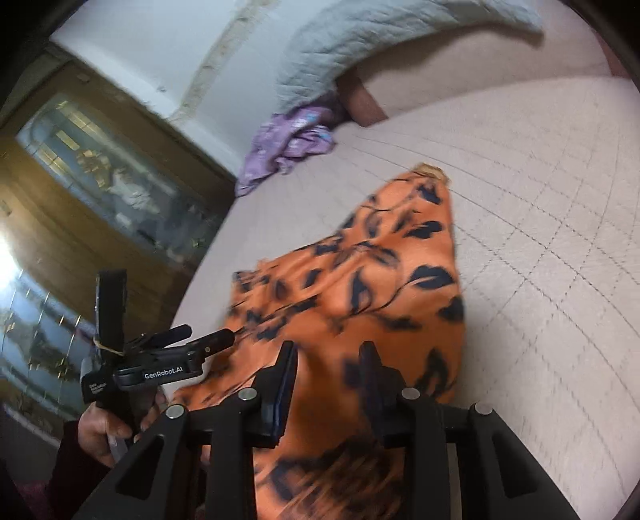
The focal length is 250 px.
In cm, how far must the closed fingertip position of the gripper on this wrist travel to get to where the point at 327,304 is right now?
5.7

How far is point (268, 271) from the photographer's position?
25.1 cm

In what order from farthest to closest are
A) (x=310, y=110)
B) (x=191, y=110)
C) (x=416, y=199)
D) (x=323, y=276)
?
(x=191, y=110)
(x=310, y=110)
(x=323, y=276)
(x=416, y=199)

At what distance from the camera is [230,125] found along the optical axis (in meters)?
0.984

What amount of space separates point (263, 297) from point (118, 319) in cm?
14.2

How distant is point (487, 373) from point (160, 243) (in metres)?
1.222

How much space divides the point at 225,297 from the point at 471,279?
0.416 metres

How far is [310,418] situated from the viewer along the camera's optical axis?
0.125 meters

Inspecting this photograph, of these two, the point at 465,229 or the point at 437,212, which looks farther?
the point at 465,229

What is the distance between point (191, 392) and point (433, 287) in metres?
0.230

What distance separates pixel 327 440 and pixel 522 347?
136 mm

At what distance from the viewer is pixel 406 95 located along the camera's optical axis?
1.327ft

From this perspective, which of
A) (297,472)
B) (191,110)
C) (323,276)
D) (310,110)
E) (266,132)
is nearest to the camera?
(297,472)

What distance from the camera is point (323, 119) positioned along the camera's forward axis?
51.5 centimetres

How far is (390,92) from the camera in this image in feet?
1.366

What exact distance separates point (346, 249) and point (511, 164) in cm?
21.4

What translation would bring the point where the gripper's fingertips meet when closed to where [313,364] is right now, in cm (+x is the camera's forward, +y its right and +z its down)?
(1.3, -0.8, 1.3)

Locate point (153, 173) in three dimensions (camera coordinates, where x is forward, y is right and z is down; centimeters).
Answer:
(89.8, -83.0, -52.7)

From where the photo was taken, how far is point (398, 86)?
39.3 cm

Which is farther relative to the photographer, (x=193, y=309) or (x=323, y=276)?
(x=193, y=309)

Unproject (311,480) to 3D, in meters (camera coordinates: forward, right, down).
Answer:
(0.101, -0.007, 0.107)

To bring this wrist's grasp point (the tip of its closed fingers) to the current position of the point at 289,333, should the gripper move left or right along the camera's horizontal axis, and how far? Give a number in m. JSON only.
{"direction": "left", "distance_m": 0.025}

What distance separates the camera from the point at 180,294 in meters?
1.027

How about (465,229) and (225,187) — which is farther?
(225,187)

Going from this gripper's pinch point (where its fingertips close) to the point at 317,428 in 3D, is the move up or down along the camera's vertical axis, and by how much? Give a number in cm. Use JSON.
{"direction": "down", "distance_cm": 4.6}

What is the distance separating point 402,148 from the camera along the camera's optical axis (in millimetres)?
343

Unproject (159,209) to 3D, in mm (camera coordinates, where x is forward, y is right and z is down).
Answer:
(940, -777, -340)
